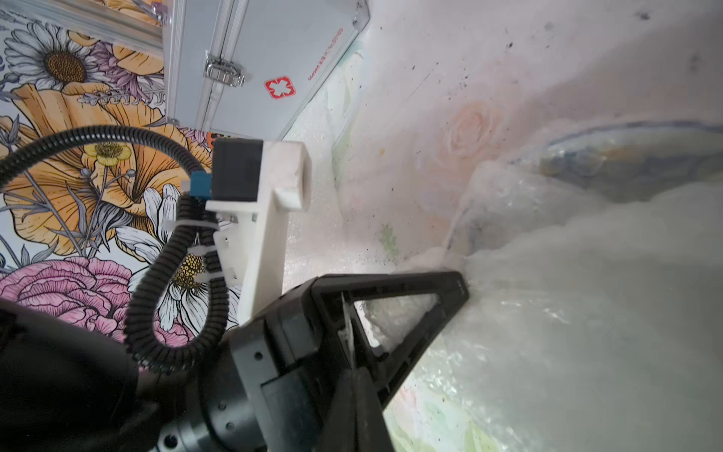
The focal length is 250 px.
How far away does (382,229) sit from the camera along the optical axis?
254mm

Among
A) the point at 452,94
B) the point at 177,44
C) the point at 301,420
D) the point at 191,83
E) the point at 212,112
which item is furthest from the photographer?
the point at 212,112

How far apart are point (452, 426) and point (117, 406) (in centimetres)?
21.5

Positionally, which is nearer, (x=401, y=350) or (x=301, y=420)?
(x=301, y=420)

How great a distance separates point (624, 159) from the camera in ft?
0.39

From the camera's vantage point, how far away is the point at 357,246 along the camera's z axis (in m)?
0.28

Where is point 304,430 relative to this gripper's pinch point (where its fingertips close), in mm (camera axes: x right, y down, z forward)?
(-20, 21, 4)

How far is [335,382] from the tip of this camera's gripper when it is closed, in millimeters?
21

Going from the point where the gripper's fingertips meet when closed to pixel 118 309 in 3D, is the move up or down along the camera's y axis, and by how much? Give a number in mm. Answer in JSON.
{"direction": "down", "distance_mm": 86}

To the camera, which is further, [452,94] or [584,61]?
[452,94]

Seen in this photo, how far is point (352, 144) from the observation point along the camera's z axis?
284 mm

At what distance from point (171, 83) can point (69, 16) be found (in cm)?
41.8

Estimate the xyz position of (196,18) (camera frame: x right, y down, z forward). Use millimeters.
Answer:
(-144, -182, 230)

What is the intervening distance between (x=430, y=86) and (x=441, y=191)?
80 millimetres

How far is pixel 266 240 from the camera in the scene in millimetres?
130

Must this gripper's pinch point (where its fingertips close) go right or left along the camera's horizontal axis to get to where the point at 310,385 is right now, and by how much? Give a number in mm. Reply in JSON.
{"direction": "left", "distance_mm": 19}

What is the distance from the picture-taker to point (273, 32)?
9.93 inches

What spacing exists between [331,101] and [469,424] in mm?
329

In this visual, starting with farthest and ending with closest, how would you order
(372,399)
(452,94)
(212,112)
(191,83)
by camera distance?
(212,112) > (191,83) > (452,94) > (372,399)

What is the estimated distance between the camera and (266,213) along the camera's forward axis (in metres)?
0.13

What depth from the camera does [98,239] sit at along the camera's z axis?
0.48 m

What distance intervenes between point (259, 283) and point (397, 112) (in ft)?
0.61

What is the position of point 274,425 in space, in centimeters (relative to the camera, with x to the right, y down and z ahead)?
(-3.2, 7.0, 10.0)

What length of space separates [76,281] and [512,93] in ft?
2.29

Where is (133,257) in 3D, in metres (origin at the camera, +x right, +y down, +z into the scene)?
(-0.442, 0.045, 0.504)

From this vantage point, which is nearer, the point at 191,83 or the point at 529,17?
the point at 529,17

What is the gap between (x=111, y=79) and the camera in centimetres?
50.5
